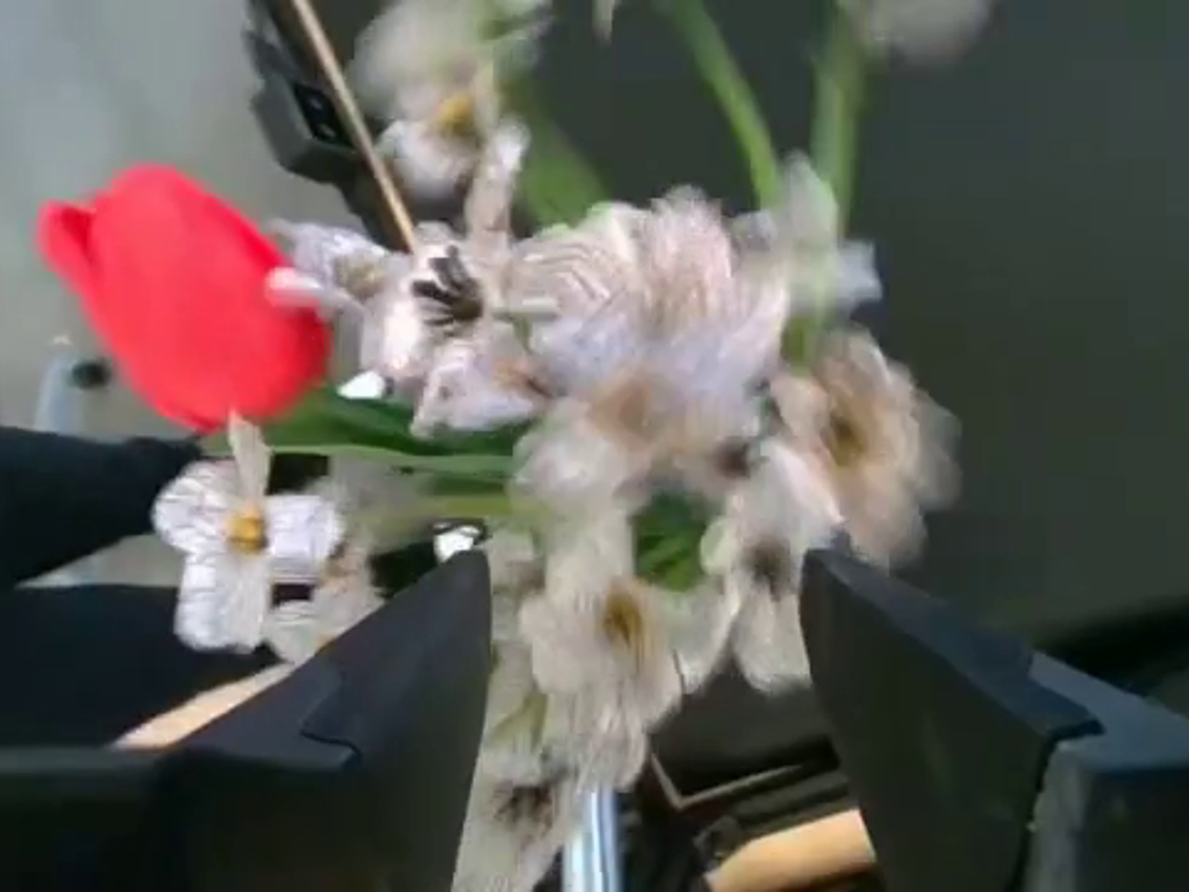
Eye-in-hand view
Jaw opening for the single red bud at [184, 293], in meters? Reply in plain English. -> The single red bud at [184, 293] is roughly 0.044 m across.
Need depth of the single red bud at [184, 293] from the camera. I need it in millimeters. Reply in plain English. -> The camera sees the single red bud at [184, 293] at a depth of 129 mm.
